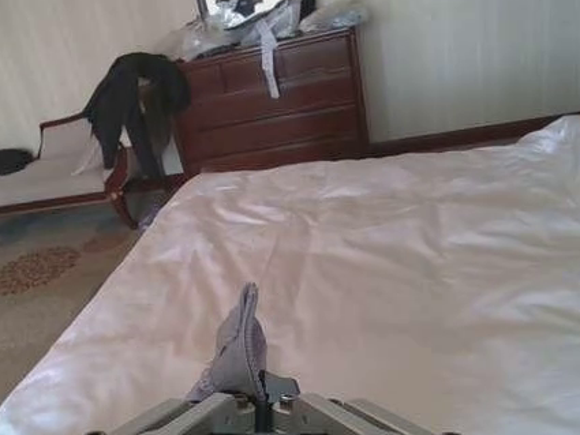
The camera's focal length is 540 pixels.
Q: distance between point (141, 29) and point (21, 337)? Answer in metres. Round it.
Approximately 2.22 metres.
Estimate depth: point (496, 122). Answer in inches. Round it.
It's about 140 inches away.
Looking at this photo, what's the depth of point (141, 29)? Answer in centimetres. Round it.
Point (141, 29) sits about 358 centimetres away.
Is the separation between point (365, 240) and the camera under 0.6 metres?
No
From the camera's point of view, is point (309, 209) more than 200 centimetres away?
No
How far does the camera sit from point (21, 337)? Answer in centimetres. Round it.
Around 232 centimetres.
